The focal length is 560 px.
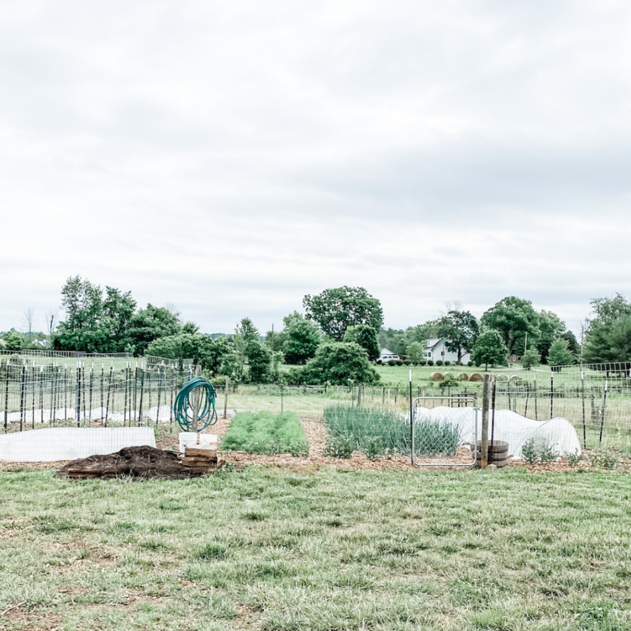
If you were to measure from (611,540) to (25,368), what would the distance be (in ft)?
35.8

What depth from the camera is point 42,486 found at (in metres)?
6.59

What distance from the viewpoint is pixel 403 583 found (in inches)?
144

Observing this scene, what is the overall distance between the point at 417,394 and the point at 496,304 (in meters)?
45.2

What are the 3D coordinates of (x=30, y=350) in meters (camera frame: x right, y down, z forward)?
(-19.93, 2.46, 39.42)

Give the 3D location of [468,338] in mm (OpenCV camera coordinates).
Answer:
(16641, 2534, 60656)

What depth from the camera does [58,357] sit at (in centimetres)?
3820

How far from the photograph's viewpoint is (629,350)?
3971 centimetres

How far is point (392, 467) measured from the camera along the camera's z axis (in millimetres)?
8424

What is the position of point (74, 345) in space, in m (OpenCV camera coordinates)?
(-20.11, 2.49, 46.89)

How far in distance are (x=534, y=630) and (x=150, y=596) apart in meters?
2.27

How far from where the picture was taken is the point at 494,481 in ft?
24.0

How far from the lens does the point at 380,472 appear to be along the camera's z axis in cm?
796

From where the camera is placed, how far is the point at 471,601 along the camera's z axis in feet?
11.1

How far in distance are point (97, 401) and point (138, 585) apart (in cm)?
1465

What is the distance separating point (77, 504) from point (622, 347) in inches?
1678

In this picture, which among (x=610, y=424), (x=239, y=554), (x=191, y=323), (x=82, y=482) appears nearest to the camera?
(x=239, y=554)

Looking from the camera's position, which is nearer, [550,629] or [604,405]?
[550,629]

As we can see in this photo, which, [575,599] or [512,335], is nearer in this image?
[575,599]

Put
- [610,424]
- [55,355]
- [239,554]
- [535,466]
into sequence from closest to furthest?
[239,554], [535,466], [610,424], [55,355]

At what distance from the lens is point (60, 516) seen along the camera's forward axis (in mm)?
5201

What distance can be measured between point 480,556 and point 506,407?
48.0 ft

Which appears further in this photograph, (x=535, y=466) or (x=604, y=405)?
(x=604, y=405)
